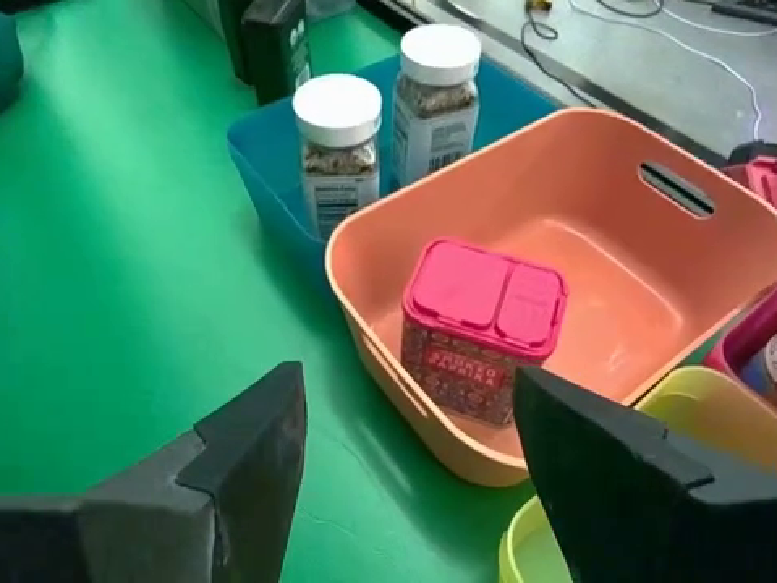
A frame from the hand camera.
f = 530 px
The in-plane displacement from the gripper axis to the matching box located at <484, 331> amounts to 1.5 inches right and 1.4 inches down.
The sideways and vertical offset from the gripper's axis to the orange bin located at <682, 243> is 6.7 inches right and 0.9 inches down.
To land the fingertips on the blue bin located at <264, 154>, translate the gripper 3.1 inches left, 0.8 inches up and 10.4 inches forward.
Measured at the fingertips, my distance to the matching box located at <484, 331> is 4.5 inches.
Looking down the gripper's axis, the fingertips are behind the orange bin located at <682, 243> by 7.7 inches.
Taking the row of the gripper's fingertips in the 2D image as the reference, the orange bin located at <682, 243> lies above it.
